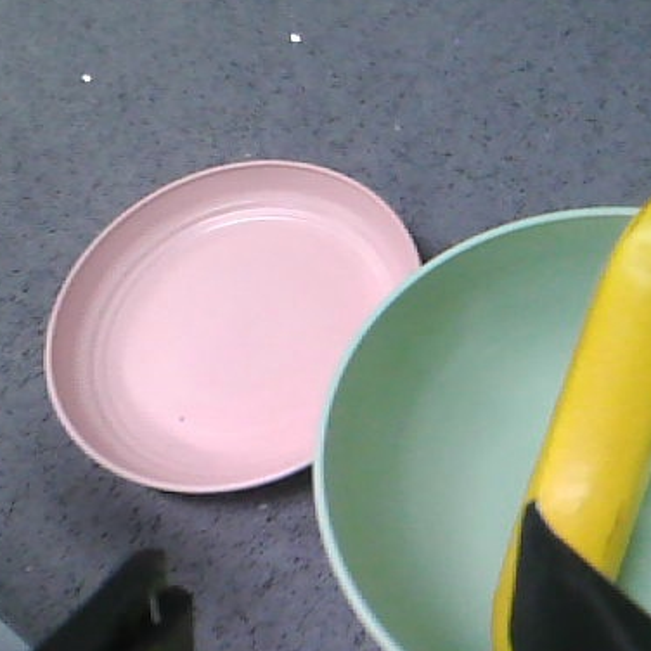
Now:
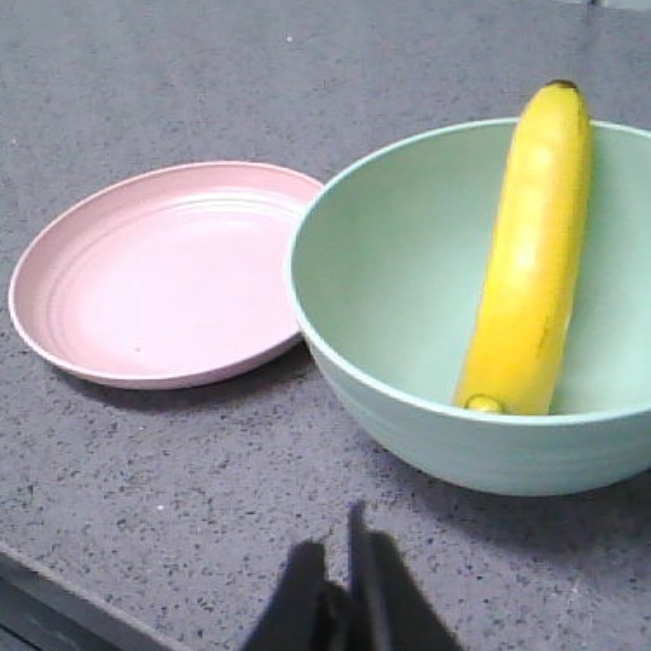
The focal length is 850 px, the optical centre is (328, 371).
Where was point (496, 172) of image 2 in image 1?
[589, 266]
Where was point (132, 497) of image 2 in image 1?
hidden
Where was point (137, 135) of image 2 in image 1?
[189, 87]
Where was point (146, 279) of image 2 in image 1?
[194, 315]
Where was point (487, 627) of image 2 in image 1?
out of view
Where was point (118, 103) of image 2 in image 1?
[168, 32]
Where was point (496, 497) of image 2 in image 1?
out of view
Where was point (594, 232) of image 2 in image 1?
out of view
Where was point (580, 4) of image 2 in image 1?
out of view
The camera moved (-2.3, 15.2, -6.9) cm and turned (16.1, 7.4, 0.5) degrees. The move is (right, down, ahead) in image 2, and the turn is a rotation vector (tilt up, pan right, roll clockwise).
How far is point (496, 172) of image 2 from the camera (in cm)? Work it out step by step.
Same point in image 1: (589, 266)
Lens distortion: small
With the camera's turn undone = (589, 266) rotated by (-16.1, -7.4, -0.5) degrees = (473, 505)
Shift in y = 505 − 172 = 333 px
Pixels from centre = 505 − 371 = 134 px
Depth = (focal length × move down − pixels from centre × move ahead) ÷ shift = (850 × 15.2 − 134 × (-6.9)) ÷ 333 = (12920 − (-924.6)) ÷ 333 = 13844.6 ÷ 333 = 41.6 cm
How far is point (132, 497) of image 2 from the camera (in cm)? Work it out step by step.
Same point in image 1: hidden, so can't triangulate
Depth by eye ≈ 39.5 cm
